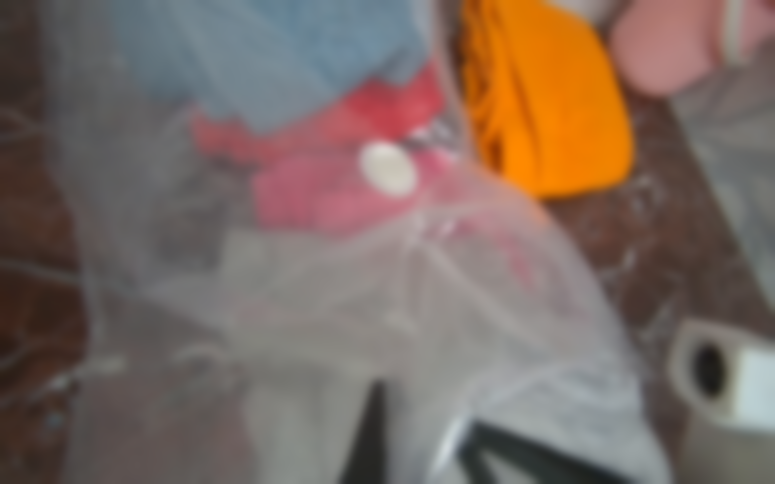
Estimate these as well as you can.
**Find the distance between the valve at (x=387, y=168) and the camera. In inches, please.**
9.0 inches

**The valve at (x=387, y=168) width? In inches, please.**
2.2 inches

